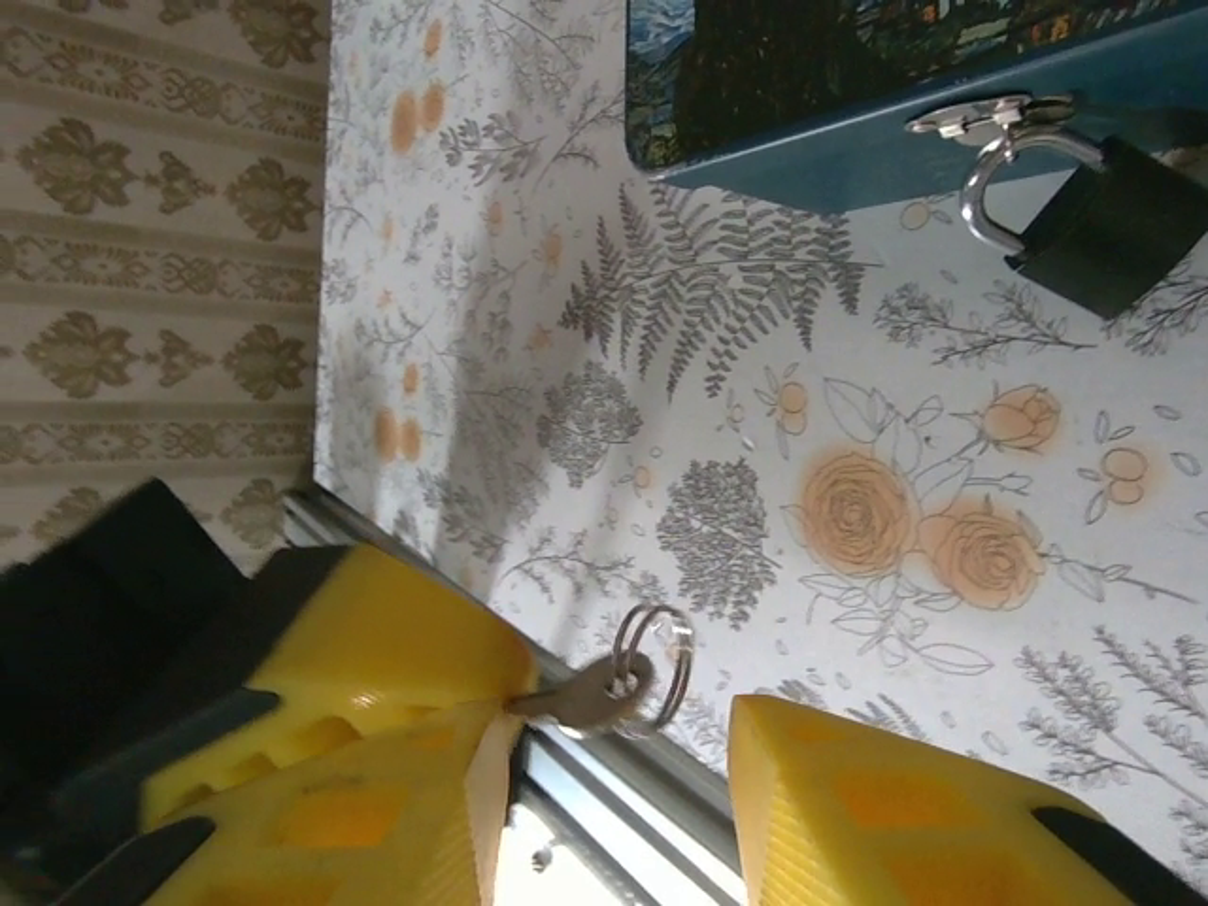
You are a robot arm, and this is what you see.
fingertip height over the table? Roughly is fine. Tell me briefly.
The tips are 15 centimetres up.
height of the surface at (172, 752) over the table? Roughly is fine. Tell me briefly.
It's 19 centimetres up.
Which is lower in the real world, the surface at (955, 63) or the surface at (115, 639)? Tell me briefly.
It's the surface at (955, 63).
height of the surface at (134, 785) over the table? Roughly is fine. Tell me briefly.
Its height is 19 centimetres.
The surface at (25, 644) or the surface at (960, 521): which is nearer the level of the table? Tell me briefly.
The surface at (960, 521) is lower.
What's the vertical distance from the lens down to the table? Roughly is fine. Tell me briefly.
The camera is at 21 centimetres.
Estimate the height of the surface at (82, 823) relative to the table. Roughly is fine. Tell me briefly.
Its height is 20 centimetres.
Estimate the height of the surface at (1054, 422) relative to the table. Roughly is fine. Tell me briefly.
Its height is 0 centimetres.
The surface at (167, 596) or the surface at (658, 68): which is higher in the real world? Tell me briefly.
It's the surface at (167, 596).
